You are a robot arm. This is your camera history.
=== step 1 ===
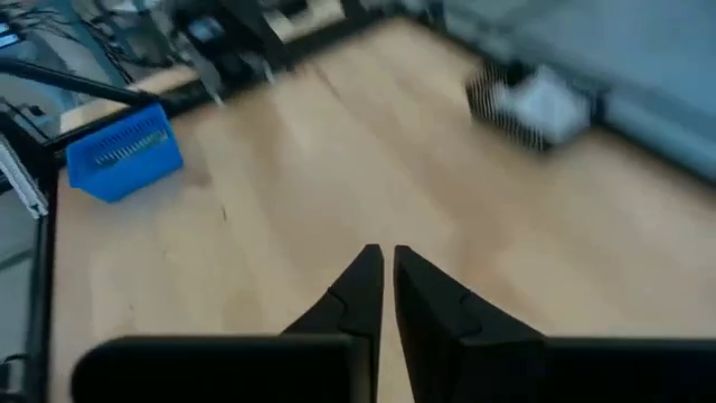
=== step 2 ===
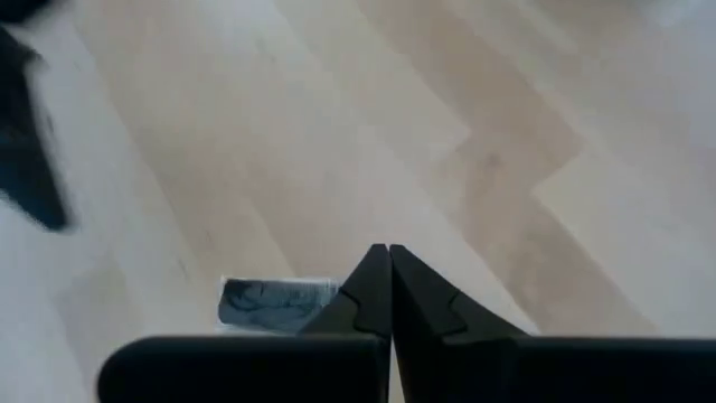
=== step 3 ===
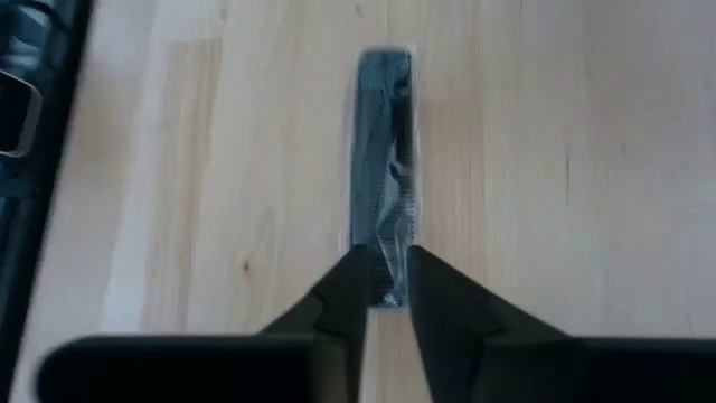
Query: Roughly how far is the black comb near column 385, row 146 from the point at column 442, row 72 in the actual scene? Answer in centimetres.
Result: 5.8
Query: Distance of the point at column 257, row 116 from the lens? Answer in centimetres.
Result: 19.2
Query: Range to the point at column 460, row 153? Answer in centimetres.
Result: 16.9
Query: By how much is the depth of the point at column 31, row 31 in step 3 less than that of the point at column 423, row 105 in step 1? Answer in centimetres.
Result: 35.5
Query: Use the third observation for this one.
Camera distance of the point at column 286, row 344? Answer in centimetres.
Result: 3.5
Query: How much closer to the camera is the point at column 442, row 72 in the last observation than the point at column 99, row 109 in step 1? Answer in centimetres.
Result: 54.1
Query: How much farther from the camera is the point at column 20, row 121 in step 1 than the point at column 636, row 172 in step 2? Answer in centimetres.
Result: 37.8
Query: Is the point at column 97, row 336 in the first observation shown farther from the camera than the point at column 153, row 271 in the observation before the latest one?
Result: yep
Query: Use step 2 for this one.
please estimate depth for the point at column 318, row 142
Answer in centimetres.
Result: 23.8
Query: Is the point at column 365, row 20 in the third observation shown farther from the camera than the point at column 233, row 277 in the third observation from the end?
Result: nope
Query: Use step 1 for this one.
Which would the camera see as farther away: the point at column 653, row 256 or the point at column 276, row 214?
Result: point at column 276, row 214
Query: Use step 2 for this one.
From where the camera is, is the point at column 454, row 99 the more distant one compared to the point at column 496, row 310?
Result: yep
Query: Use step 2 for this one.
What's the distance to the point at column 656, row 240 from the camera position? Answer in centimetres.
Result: 19.4
